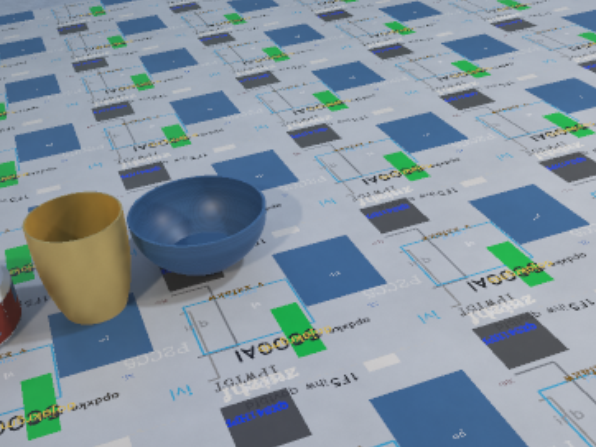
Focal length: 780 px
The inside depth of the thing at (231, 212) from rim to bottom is 36 millimetres.
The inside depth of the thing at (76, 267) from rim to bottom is 68 millimetres.
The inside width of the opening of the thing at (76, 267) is 59 millimetres.
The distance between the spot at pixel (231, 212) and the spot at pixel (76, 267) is 142 millimetres.
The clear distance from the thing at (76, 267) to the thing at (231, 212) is 5 millimetres.
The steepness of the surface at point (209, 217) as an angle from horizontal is 47°.
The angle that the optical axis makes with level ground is 32°.
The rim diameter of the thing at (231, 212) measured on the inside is 92 millimetres.
